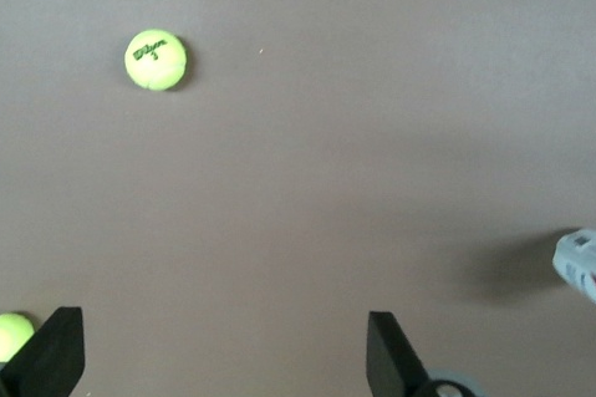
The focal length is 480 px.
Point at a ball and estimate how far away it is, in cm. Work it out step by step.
Pixel: (154, 54)
Edges: (125, 60), (186, 60)
Span in the image = 186 - 125 = 61 px
Real span ≈ 6.8 cm
Depth = focal length · real span / span in the image = 480 · 6.8 / 61 = 53.5 cm
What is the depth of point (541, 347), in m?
0.635
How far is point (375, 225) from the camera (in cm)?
61.6
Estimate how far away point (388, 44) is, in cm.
57.9
